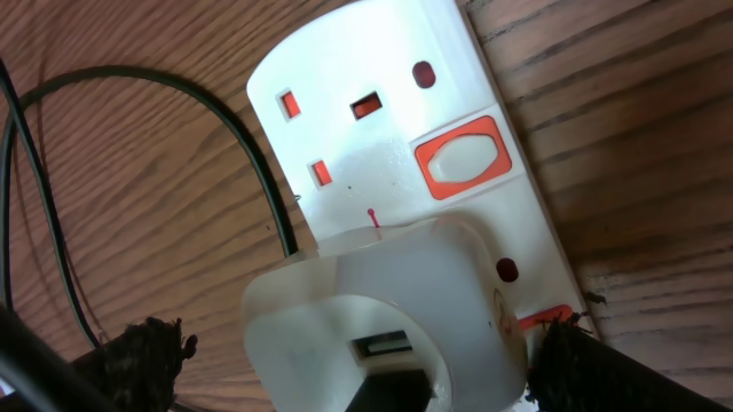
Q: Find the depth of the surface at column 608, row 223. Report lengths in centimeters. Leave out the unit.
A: 10.5
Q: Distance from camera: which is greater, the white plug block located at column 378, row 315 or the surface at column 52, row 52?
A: surface at column 52, row 52
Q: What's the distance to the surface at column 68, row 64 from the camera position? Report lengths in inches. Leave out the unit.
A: 7.3
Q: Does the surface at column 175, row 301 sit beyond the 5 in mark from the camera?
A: Yes
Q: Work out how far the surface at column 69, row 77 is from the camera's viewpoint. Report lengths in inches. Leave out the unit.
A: 7.3
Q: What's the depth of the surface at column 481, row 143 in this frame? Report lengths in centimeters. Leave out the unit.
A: 9.3
